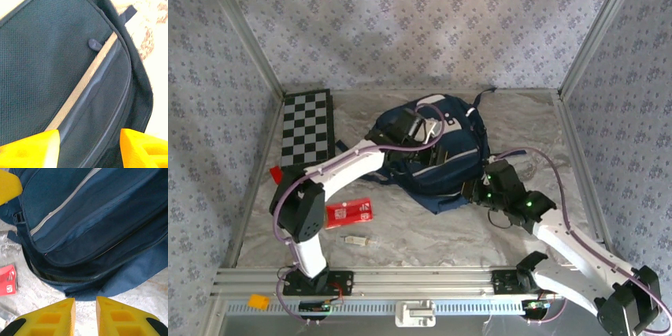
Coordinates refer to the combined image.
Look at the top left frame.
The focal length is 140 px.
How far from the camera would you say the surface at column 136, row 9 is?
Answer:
34.8 cm
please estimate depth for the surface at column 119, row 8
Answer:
32.2 cm
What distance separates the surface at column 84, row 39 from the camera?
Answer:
19.5 cm
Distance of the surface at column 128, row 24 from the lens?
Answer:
33.3 cm
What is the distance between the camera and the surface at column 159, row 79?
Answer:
35.6 cm
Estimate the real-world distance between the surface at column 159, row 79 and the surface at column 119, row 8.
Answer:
19.8 cm
